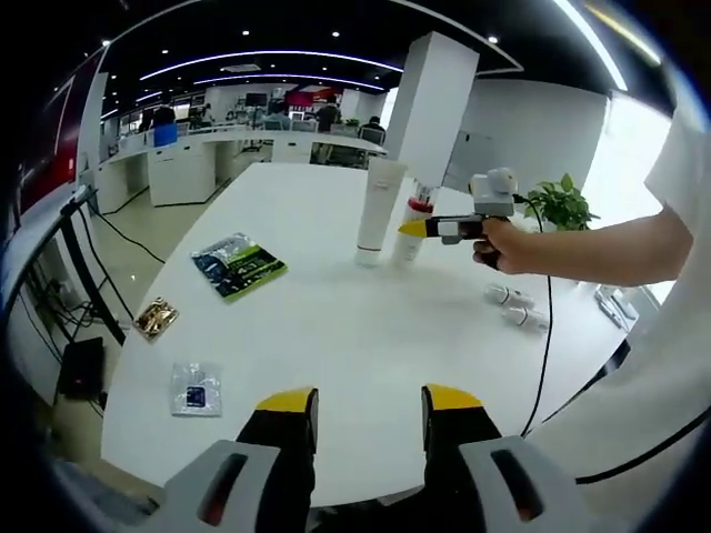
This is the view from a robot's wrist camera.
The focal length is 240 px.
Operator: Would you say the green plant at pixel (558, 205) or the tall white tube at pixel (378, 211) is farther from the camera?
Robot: The green plant.
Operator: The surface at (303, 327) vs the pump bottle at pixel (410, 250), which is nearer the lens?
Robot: The surface at (303, 327).
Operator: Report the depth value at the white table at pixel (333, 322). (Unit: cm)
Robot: 29.9 cm.
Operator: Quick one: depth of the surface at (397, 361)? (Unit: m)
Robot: 0.270 m.
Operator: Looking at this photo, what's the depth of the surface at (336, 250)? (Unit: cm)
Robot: 43.7 cm.
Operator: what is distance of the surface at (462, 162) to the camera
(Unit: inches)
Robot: 121.5 in.
